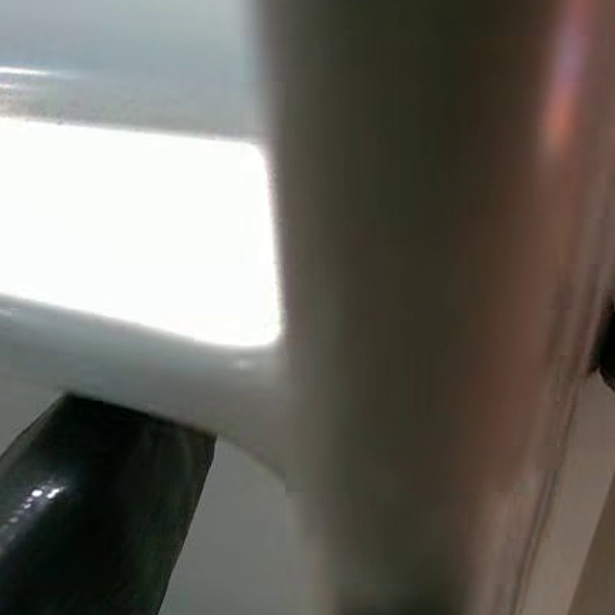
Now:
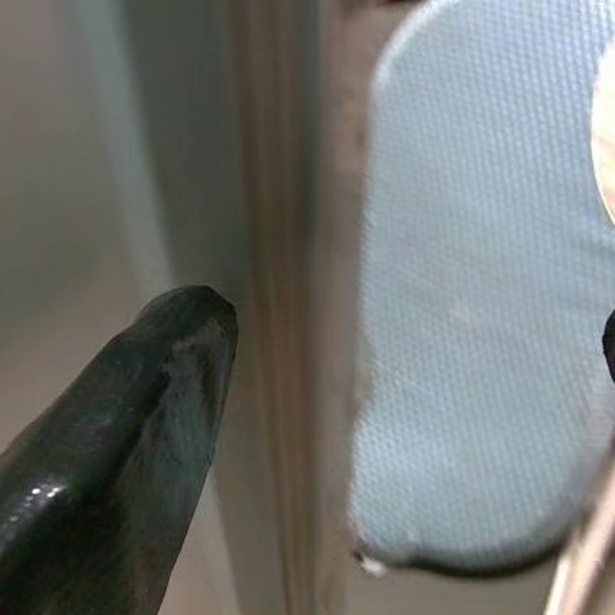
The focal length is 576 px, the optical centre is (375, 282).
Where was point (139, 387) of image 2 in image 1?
on the gripper
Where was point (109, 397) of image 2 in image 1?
on the gripper
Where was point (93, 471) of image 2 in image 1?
on the gripper
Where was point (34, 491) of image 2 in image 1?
on the gripper
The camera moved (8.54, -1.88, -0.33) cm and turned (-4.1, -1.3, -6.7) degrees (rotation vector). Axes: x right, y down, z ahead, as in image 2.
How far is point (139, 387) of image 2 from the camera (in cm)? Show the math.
In image 1: it moves with the camera, so can't triangulate
Depth ~ 6.7 cm
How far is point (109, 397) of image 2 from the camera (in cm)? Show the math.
In image 1: it moves with the camera, so can't triangulate
Depth ~ 6.5 cm
